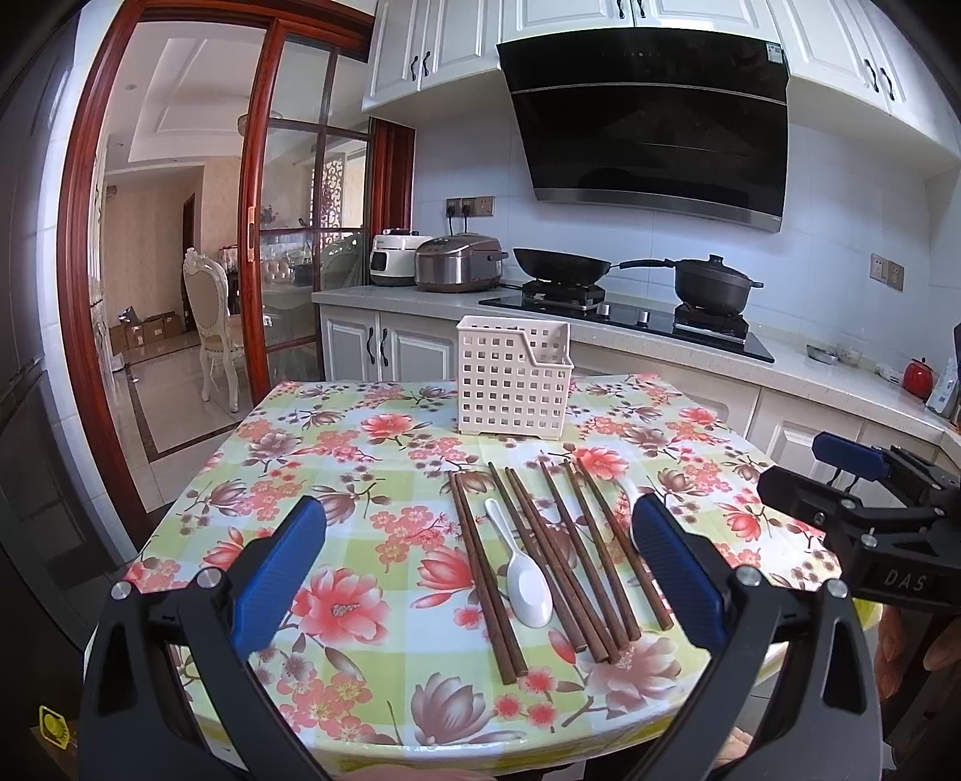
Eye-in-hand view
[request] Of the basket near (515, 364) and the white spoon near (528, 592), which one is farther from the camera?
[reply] the basket
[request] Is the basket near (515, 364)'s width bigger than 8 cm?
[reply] yes
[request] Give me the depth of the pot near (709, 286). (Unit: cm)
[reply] Roughly 78.9 cm from the viewpoint.
